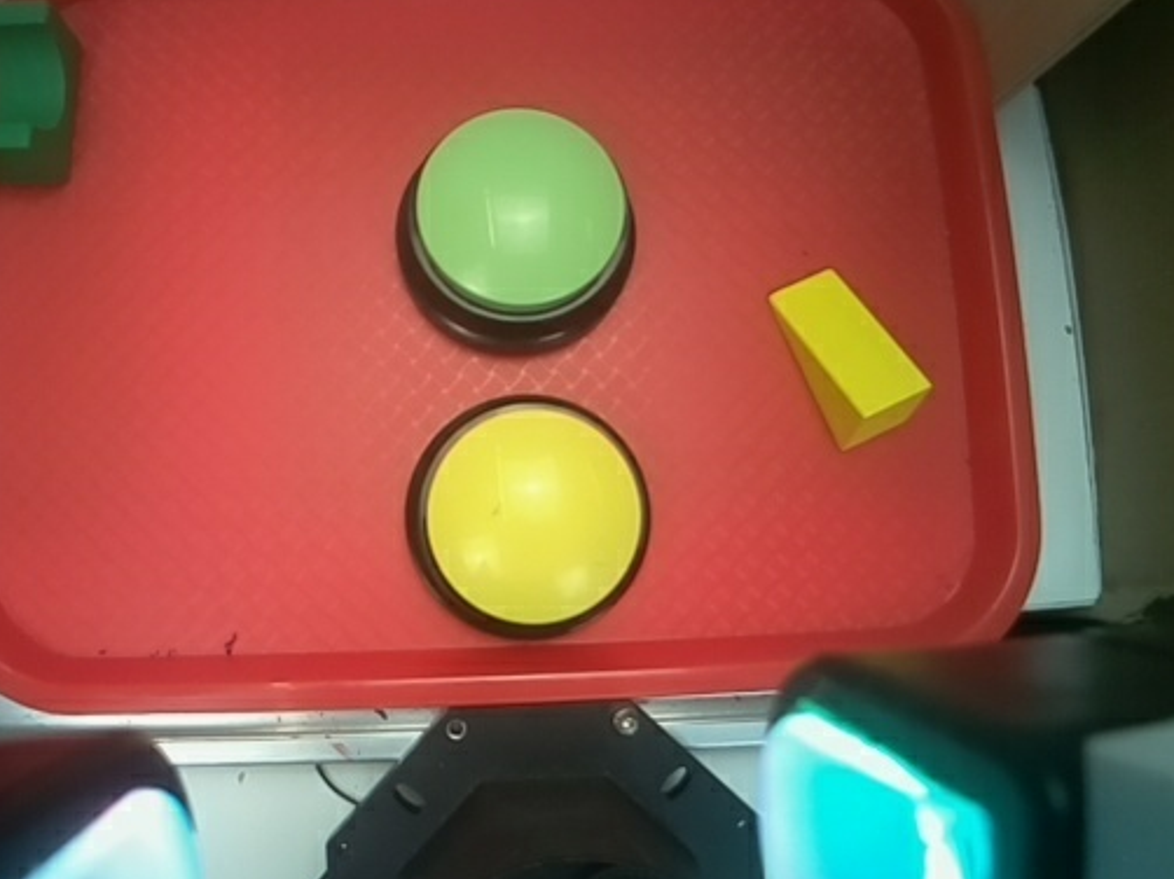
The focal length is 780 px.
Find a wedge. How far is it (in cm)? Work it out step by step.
Pixel: (852, 356)
Endpoints: (814, 275), (892, 429)
Size in the image = √((892 − 814)² + (429 − 275)²) = 173 px
Real size ≈ 6.7 cm
Depth = focal length × real size / size in the image = 780 × 6.7 / 173 = 30.2 cm
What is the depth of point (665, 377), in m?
0.298
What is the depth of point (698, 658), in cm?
28.5
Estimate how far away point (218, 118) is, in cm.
30.5
